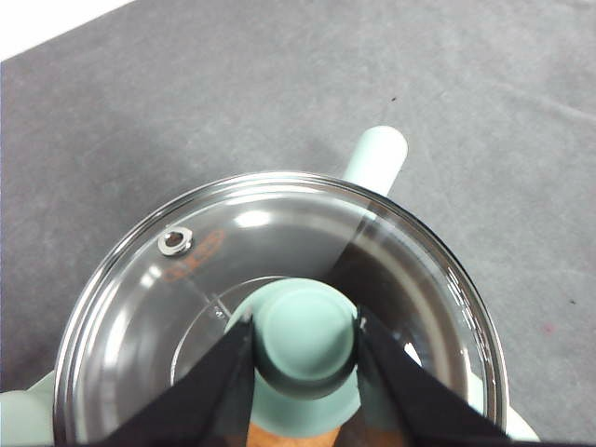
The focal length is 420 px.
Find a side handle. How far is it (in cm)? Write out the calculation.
Location: (377, 154)
Opposite edges: (355, 147), (401, 168)
Size in pixels = √((401 - 355)² + (168 - 147)²) = 51 px
Physical size ≈ 3.2 cm
Depth = focal length · physical size / size in pixels = 420 · 3.2 / 51 = 26.4 cm
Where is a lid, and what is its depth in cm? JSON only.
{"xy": [234, 242], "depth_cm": 18.3}
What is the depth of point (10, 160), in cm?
36.4
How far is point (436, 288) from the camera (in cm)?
16.9
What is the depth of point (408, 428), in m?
0.071
